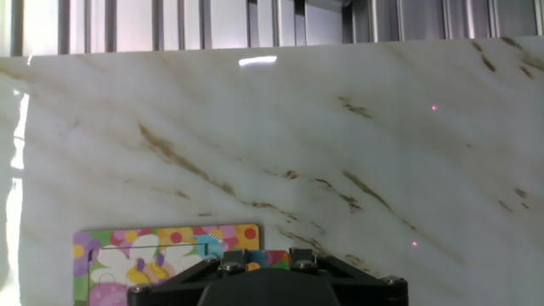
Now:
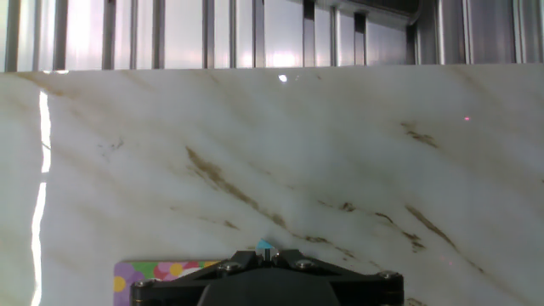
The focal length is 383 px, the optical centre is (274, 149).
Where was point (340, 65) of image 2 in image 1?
[282, 45]
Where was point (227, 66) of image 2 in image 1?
[176, 48]
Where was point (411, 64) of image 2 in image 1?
[349, 43]
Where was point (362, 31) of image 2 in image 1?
[302, 14]
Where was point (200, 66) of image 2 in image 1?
[150, 48]
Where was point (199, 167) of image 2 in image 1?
[151, 143]
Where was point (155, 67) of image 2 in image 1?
[108, 51]
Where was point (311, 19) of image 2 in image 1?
[255, 3]
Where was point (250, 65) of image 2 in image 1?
[198, 47]
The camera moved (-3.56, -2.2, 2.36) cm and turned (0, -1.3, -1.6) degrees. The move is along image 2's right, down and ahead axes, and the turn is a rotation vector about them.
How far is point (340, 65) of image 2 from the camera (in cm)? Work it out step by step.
Same point in image 1: (282, 45)
Lens distortion: small
Without the rotation = (282, 45) rotated by (0, 1.3, 1.6) degrees = (294, 45)
Shift in x = 294 - 340 = -46 px
Pixels from centre = 294 - 274 = 20 px
Depth = (focal length * move right - pixels from centre * move ahead) / shift = (383 * (-3.56) - 20 * 2.36) / (-46) = (-1363.48 - 47.2) / (-46) = -1410.68 / (-46) = 30.7 cm
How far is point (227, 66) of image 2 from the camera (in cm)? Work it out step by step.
Same point in image 1: (176, 48)
Lens distortion: small
Without the rotation = (176, 48) rotated by (0, 1.3, 1.6) degrees = (188, 46)
Shift in x = 188 - 227 = -39 px
Pixels from centre = 188 - 274 = -86 px
Depth = (focal length * move right - pixels from centre * move ahead) / shift = (383 * (-3.56) - (-86) * 2.36) / (-39) = (-1363.48 - (-202.96)) / (-39) = -1160.52 / (-39) = 29.8 cm
